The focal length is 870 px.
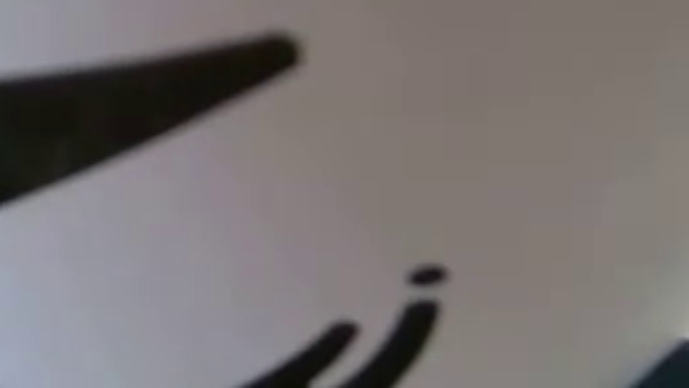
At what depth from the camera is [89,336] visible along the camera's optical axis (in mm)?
60

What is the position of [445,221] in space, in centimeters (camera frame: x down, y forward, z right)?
(0.2, 5.7, 0.6)

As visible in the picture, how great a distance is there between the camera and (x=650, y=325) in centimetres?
7.0

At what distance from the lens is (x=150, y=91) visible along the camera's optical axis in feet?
0.159

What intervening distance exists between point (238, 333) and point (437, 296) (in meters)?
0.013

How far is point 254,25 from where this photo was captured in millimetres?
48

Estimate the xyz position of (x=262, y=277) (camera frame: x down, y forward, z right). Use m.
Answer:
(0.005, 0.058, -0.006)

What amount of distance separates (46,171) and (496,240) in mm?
28

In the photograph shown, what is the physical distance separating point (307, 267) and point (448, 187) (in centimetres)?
1.0

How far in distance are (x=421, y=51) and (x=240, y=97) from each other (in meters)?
0.010

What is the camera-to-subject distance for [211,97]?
49 millimetres

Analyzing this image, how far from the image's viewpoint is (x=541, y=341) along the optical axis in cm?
6.6

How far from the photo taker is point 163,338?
0.060 meters

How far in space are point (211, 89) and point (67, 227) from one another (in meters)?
0.015

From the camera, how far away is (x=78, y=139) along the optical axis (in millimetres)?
50

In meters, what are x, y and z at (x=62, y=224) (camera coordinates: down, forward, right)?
(0.002, 0.054, -0.018)

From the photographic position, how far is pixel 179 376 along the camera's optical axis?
0.062 meters
